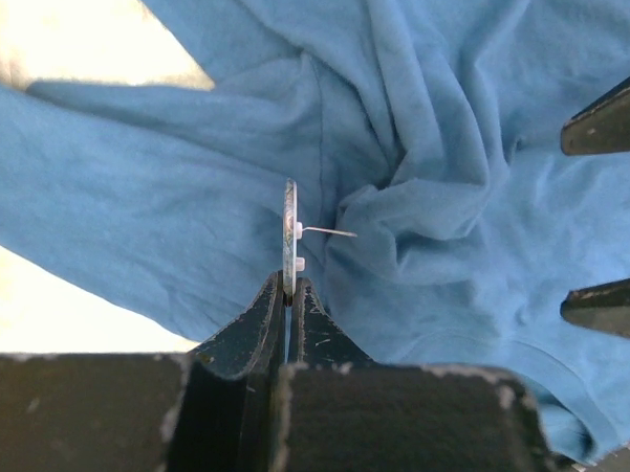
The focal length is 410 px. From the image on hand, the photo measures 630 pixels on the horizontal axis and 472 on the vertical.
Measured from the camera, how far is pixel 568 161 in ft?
0.776

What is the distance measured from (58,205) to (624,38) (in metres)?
0.311

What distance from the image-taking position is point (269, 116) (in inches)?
6.98

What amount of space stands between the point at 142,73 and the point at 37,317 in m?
0.126

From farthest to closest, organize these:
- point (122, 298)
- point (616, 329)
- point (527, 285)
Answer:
1. point (527, 285)
2. point (122, 298)
3. point (616, 329)

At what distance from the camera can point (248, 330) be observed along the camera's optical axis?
0.307 feet

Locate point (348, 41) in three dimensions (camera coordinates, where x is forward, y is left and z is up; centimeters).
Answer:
(17.5, -1.4, 8.3)

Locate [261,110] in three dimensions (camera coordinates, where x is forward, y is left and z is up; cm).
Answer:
(17.7, 2.3, 5.4)

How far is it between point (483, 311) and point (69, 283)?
8.11 inches

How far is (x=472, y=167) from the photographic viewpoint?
0.553 ft

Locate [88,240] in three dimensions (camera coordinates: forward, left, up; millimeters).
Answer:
(189, 106, -2)

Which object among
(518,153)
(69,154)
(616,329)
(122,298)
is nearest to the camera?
(616,329)

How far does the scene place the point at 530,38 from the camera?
0.223m

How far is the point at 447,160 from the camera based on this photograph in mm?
177

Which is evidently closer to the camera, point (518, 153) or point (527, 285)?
point (518, 153)

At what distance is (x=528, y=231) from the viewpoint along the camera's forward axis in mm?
241

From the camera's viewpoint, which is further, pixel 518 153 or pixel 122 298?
pixel 518 153

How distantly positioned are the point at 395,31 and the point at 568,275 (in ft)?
0.602

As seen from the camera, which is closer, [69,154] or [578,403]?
[69,154]

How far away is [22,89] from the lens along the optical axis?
0.176m

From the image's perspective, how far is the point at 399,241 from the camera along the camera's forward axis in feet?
0.557

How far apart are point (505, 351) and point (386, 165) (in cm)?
14.3

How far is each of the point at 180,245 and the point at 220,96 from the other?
73mm
